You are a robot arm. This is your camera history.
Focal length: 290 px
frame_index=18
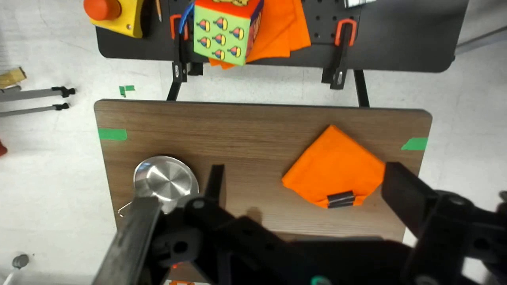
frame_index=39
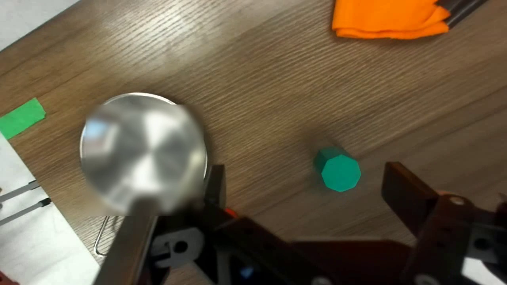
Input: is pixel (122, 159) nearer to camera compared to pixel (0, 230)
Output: yes
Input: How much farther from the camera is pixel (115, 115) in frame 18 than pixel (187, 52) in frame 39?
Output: 26.5 cm
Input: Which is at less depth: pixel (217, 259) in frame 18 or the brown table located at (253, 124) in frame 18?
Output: pixel (217, 259) in frame 18
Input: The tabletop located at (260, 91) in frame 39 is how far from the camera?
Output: 31.7 cm
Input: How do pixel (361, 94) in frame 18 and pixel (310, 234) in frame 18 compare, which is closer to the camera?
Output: pixel (310, 234) in frame 18
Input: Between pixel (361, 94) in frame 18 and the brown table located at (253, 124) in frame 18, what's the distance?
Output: 61.2 cm
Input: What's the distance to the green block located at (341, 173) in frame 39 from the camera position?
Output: 29.7 cm
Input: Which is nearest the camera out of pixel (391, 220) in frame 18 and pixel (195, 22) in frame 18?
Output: pixel (195, 22) in frame 18
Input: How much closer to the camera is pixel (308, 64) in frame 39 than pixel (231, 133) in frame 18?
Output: 24.9 cm
